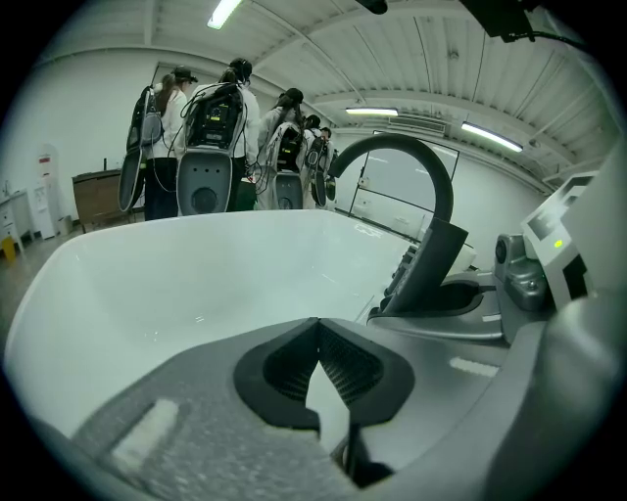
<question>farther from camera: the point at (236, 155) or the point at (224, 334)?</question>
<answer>The point at (236, 155).</answer>
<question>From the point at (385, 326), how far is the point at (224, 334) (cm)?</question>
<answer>71.9 cm.</answer>
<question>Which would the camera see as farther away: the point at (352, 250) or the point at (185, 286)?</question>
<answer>The point at (352, 250).</answer>
